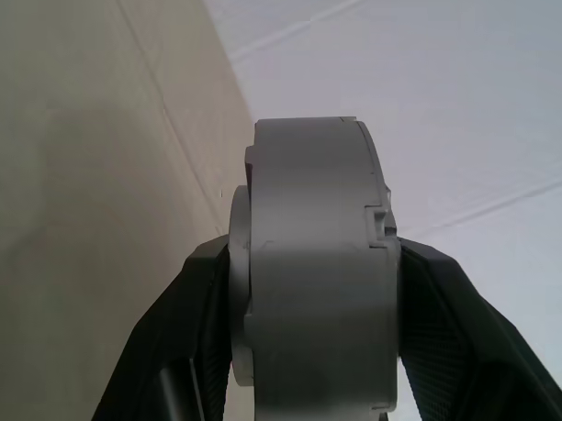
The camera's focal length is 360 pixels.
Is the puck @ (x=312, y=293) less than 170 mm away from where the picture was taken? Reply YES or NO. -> YES
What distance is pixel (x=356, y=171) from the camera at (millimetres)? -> 84 mm
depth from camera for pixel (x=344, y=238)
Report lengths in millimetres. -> 74 mm
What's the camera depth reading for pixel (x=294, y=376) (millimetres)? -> 72 mm
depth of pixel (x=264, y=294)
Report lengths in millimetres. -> 71 mm
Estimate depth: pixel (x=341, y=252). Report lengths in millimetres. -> 73 mm
